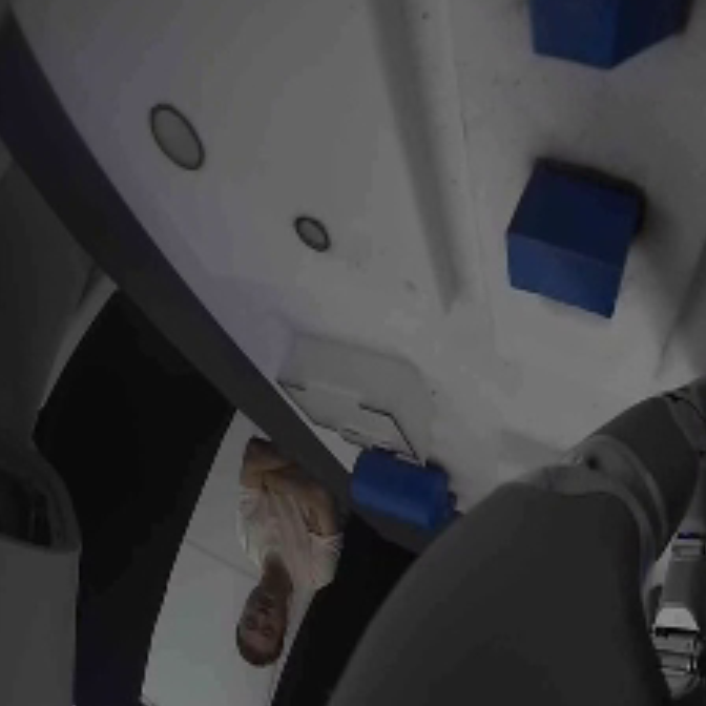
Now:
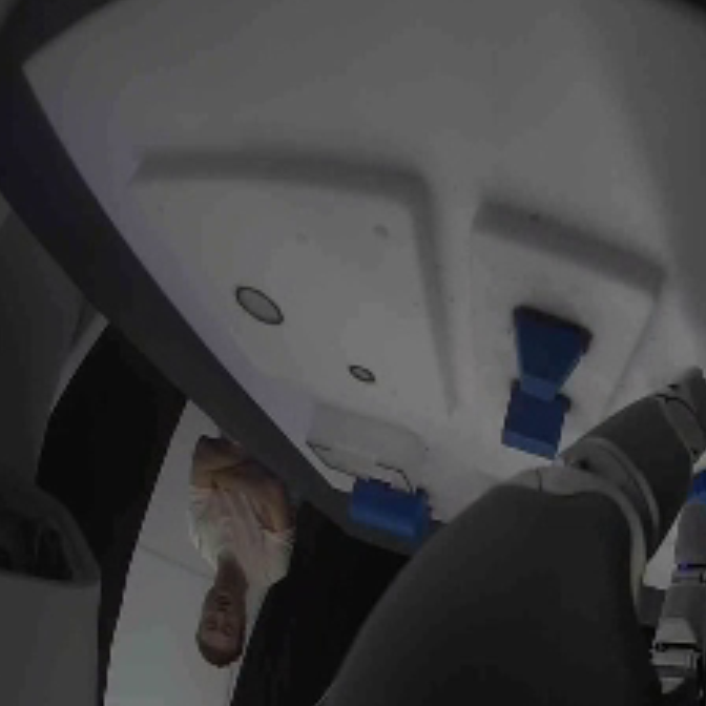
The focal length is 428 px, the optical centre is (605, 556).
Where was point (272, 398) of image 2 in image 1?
[253, 337]
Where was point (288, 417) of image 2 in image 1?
[275, 365]
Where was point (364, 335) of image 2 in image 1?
[300, 150]
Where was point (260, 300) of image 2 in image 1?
[182, 140]
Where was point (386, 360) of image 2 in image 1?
[338, 198]
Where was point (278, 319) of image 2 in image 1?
[206, 167]
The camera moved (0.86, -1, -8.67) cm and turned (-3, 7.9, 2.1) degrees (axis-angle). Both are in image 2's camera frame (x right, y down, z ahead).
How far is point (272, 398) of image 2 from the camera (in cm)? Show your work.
Same point in image 1: (253, 337)
Lens distortion: too large to triangulate
Estimated depth ≈ 22.2 cm
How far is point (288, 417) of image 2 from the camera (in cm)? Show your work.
Same point in image 1: (275, 365)
Lens distortion: too large to triangulate
Estimated depth ≈ 24.2 cm
